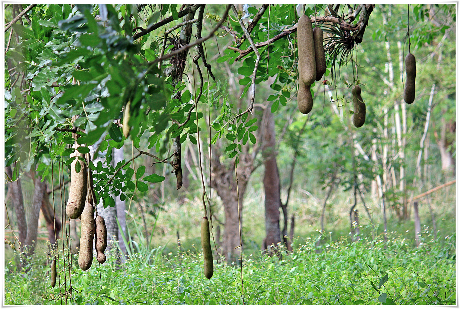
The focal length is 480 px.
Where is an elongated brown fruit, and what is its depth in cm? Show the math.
Location: (86, 234)
Edges: (85, 269), (89, 190)
Size in pixels = sqrt((89 - 85)^2 + (269 - 190)^2) = 79 px
Physical size: about 42.6 cm
Distance = focal length * physical size / size in pixels = 480 * 42.6 / 79 = 258.8 cm
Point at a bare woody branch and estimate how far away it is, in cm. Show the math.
Location: (320, 19)
Edges: (229, 48), (367, 18)
Size in pixels = sqrt((367 - 229)^2 + (48 - 18)^2) = 141 px
Physical size: about 92.7 cm
Distance = focal length * physical size / size in pixels = 480 * 92.7 / 141 = 315.6 cm
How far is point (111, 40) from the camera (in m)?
1.982
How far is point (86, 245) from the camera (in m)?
2.591
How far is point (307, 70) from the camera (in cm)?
242.9
